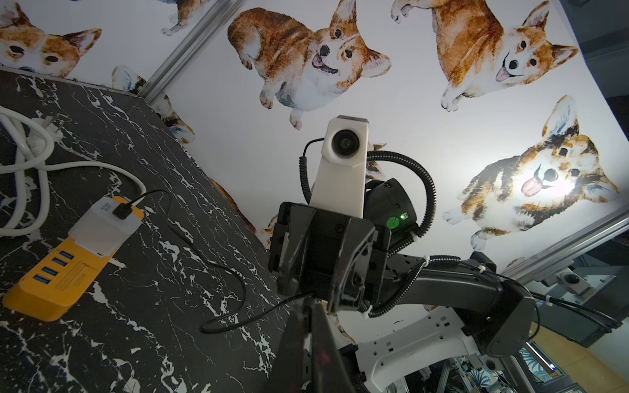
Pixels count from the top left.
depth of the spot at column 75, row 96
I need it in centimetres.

41.9

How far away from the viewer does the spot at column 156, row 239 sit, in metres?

0.386

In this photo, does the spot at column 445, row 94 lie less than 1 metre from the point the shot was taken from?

yes

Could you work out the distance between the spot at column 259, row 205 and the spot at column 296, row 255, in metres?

0.579

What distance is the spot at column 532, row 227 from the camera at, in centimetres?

63.1

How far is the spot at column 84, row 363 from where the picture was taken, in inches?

9.1

